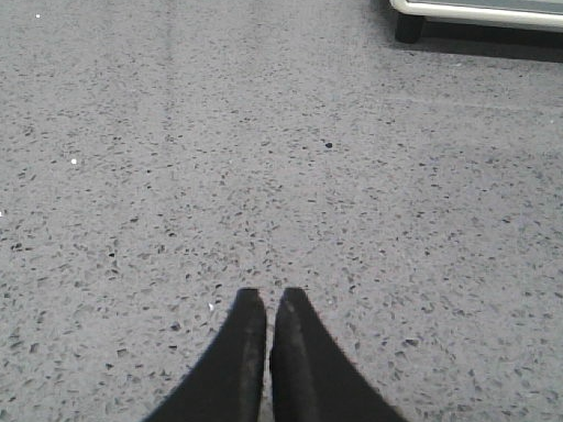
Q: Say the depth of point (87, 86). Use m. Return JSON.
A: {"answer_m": 0.293}
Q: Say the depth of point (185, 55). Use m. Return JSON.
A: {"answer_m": 0.336}
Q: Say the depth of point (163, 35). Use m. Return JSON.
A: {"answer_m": 0.360}
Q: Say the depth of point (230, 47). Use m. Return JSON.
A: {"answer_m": 0.352}
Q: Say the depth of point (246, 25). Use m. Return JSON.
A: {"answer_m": 0.388}
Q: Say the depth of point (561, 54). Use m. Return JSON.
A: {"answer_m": 0.380}
